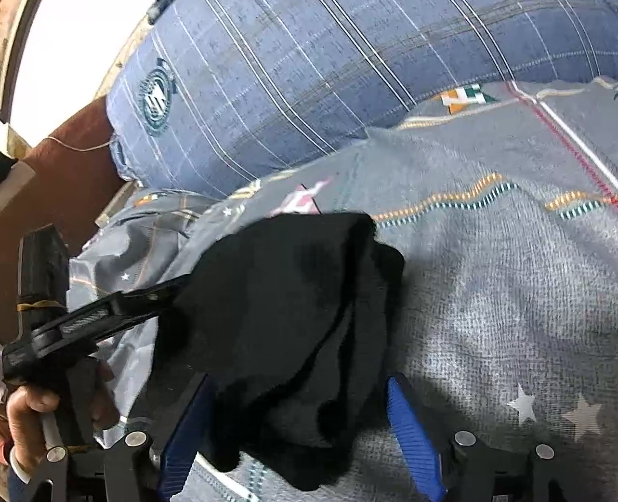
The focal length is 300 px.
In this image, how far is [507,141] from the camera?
0.190 meters

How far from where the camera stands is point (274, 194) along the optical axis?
41.1cm

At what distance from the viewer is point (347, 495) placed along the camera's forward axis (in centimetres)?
9.7

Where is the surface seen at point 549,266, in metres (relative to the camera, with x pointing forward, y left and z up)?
(0.106, -0.113, -0.001)

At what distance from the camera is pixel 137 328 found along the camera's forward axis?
400mm

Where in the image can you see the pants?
(294, 327)

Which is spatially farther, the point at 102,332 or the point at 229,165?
the point at 229,165

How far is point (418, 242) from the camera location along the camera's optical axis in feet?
0.570

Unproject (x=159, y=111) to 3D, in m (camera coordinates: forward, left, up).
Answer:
(0.522, 0.305, 0.310)

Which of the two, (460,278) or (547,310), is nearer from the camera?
(547,310)

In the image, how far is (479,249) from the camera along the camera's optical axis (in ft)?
0.462

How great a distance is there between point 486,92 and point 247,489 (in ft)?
1.529

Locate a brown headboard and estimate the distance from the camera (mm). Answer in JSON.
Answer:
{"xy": [68, 161], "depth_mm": 616}

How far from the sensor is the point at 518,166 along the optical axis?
0.537 feet

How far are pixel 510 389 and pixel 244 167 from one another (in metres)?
0.518

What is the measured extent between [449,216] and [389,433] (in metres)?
0.130

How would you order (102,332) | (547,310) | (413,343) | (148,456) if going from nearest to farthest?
(148,456) < (547,310) < (413,343) < (102,332)

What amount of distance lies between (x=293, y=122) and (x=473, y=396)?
0.441 metres

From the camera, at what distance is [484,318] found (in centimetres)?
11.7
